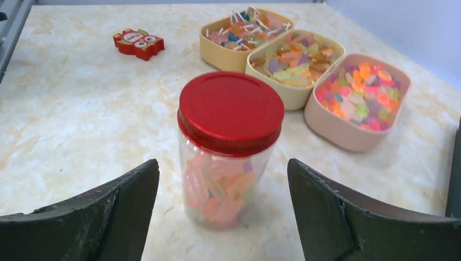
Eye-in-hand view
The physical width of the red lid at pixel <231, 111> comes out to 58 mm.
